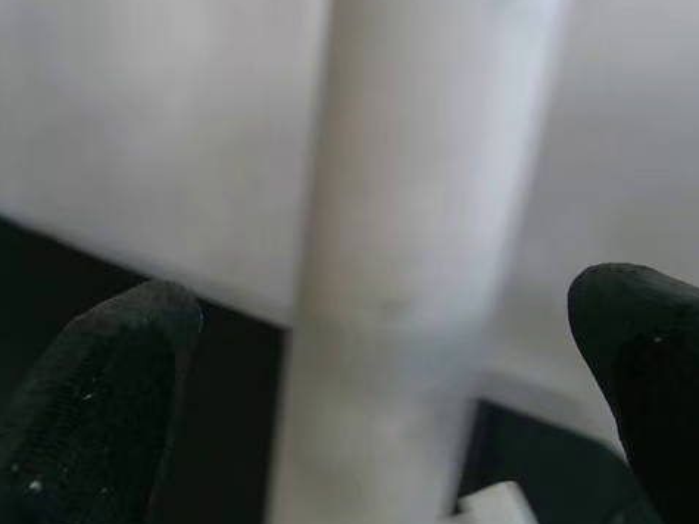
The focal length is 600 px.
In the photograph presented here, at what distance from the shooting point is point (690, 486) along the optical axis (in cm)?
7.1

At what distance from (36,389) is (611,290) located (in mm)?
79

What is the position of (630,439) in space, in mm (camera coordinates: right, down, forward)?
(39, 25, 84)

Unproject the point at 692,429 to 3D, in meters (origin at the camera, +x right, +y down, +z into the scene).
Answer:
(0.041, 0.020, 0.071)

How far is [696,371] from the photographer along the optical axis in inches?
2.76

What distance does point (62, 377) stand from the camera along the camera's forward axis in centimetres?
6.6

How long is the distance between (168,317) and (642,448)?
68mm

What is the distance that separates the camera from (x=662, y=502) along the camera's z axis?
76mm

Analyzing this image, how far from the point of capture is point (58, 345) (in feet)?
0.266

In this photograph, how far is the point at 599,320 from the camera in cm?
9.0

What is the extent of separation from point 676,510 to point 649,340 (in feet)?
0.067

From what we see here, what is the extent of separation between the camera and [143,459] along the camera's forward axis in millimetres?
75

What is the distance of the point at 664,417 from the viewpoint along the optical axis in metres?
0.076

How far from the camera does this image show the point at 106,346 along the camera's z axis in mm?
71

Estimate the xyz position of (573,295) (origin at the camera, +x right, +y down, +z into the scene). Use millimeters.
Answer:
(39, 6, 103)
